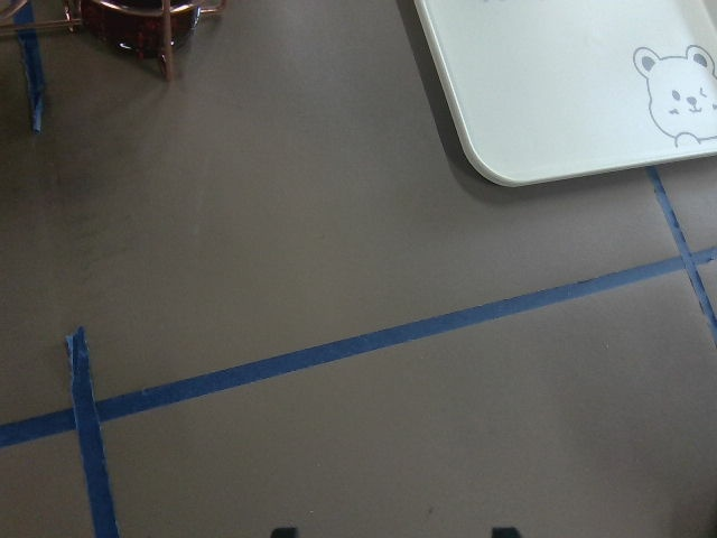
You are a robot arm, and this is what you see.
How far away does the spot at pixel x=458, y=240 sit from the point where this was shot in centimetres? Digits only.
32.6
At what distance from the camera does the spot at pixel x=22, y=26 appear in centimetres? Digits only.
27.6
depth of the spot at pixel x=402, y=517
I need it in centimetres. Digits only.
27.2
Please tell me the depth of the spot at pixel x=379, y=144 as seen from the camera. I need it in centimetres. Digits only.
32.6
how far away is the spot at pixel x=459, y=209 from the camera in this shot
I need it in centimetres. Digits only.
33.2
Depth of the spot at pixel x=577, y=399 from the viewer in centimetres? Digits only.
32.2
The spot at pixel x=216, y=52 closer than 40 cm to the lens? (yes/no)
yes
